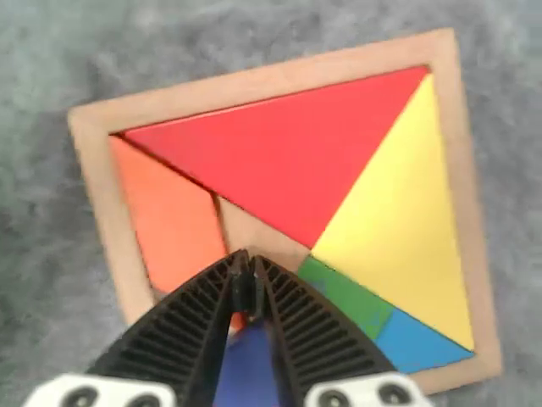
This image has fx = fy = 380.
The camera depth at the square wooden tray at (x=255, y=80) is 12 cm.
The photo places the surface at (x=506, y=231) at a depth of 14 cm.
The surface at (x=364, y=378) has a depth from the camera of 8 cm.
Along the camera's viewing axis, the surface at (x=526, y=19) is 13 cm out.
